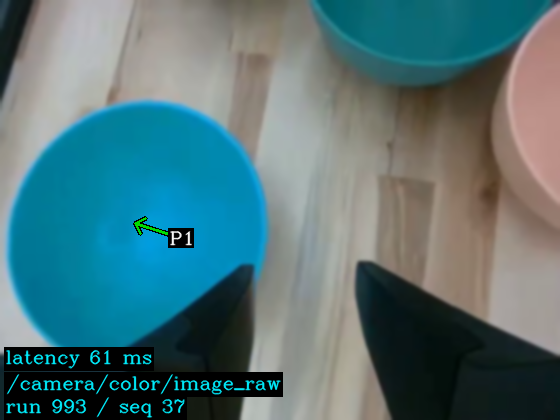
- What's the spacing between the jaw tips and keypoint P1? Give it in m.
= 0.196
